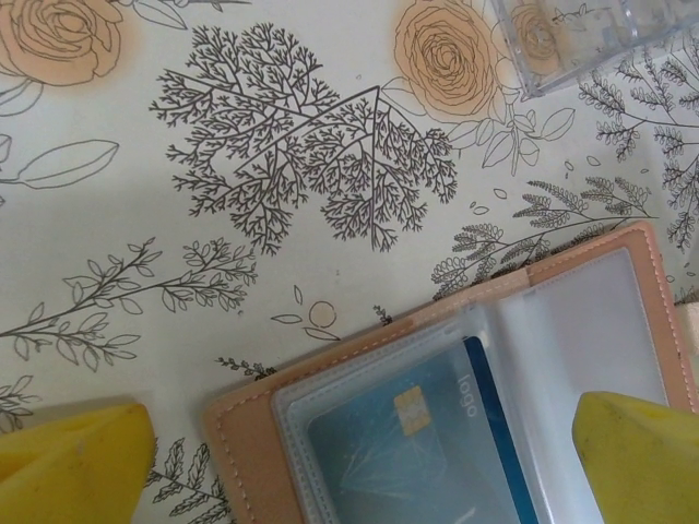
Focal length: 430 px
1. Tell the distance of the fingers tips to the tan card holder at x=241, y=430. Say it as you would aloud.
Three centimetres.
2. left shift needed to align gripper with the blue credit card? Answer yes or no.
No.
